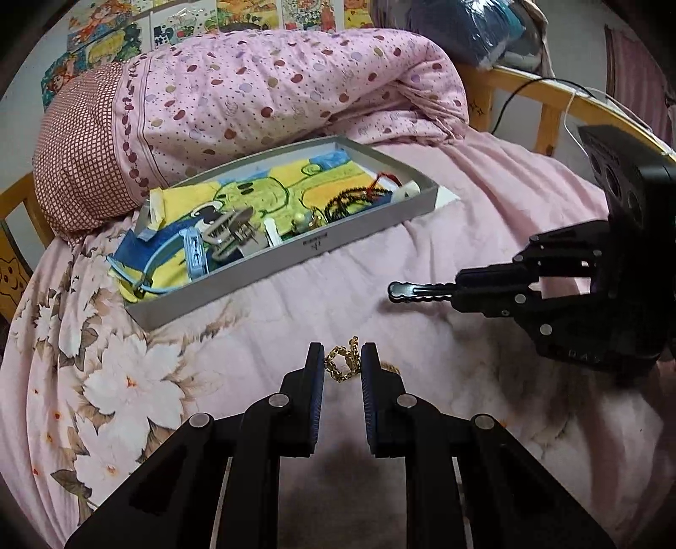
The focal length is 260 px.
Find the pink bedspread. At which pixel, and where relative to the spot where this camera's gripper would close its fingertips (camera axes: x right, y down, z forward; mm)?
[444, 211], offset (127, -123, 157)

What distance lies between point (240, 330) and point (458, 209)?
277mm

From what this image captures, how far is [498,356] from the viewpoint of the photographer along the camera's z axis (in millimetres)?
155

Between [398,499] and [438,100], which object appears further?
[438,100]

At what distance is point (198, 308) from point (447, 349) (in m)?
0.202

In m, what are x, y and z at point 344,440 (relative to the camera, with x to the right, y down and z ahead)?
(0.003, 0.088, 0.128)

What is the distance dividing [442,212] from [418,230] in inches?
2.16

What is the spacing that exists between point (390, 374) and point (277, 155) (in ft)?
1.317

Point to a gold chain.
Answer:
[341, 362]

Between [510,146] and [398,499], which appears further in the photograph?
[510,146]

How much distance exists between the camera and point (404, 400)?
7.6 centimetres

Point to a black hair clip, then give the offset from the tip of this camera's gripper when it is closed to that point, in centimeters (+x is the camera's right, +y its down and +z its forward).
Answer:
(416, 291), offset (5.3, -3.0, 4.1)

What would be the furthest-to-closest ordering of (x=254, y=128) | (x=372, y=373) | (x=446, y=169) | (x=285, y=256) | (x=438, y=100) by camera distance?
(x=438, y=100), (x=446, y=169), (x=254, y=128), (x=285, y=256), (x=372, y=373)

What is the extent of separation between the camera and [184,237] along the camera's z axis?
196 mm

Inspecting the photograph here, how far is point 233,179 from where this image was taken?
14.42 inches

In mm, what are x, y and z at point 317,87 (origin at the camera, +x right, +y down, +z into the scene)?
(-34, -311, 322)

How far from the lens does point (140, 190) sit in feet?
1.011

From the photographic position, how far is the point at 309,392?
8.4 centimetres

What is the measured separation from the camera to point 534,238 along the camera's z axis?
0.148 m

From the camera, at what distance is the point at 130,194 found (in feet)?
0.997
